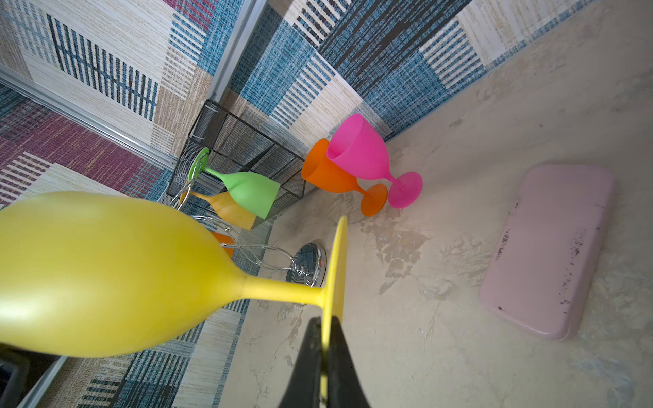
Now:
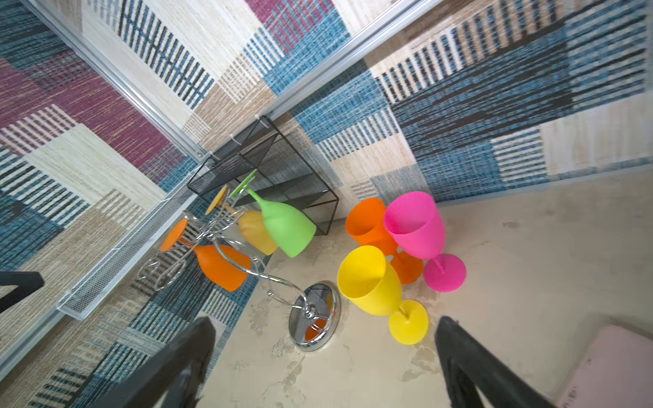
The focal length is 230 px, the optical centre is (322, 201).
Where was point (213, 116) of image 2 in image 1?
[171, 121]
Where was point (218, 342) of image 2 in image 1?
[236, 330]
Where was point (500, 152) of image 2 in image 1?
[432, 59]
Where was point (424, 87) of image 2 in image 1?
[339, 17]
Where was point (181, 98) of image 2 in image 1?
[137, 113]
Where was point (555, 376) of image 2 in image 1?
[497, 234]
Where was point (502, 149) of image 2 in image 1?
[433, 54]
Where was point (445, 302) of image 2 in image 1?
[407, 214]
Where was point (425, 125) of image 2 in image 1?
[355, 58]
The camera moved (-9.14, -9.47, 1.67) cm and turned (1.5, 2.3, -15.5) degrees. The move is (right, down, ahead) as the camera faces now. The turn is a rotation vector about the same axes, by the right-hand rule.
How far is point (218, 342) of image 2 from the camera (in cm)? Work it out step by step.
In image 1: (236, 330)
Lens distortion: small, but non-square pixels can throw off triangulation
Estimated depth ≈ 77.0 cm
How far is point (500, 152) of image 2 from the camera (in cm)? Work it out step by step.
In image 1: (432, 59)
Lens distortion: small, but non-square pixels can throw off triangulation
Estimated depth ≈ 45.1 cm
